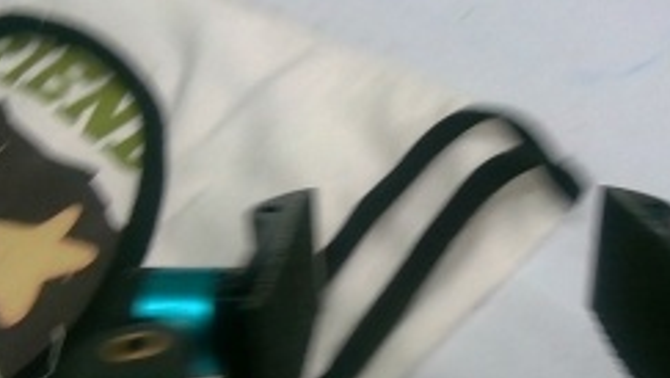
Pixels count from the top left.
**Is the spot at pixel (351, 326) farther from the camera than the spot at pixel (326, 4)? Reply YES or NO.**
NO.

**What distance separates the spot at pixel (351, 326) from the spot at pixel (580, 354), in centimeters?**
6.1

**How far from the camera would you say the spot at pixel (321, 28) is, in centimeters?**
25.1

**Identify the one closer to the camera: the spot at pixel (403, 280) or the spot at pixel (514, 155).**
spot at pixel (403, 280)

